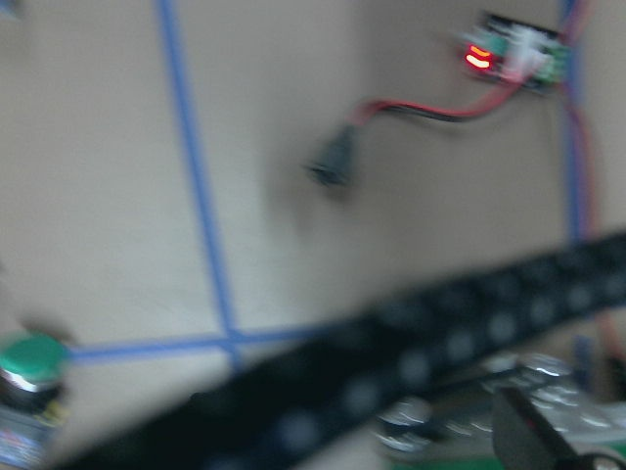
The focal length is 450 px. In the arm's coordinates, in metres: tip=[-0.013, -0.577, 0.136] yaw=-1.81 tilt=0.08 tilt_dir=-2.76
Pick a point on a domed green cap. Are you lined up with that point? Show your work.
Domed green cap: at (35, 356)
Where the gripper would land: (325, 284)
Error right in the picture ~ -0.189 m
Error up in the picture ~ -0.038 m
Picture right, in the arm's axes = (cos(yaw), sin(yaw)) = (cos(-1.81), sin(-1.81)) = (-0.237, -0.972)
Picture up, in the arm's axes = (-sin(yaw), cos(yaw)) = (0.972, -0.237)
Move = error right * picture right + error up * picture up = -0.189 * (-0.237, -0.972) + (-0.038) * (0.972, -0.237) = (0.008, 0.193) m
Goal = tip + move = (-0.013, -0.577) + (0.008, 0.193) = (-0.005, -0.384) m
Distance to move = sqrt(0.008**2 + 0.193**2) = 0.193 m
Lined up (within 0.02 m)? 0.193 >= 0.02, so no
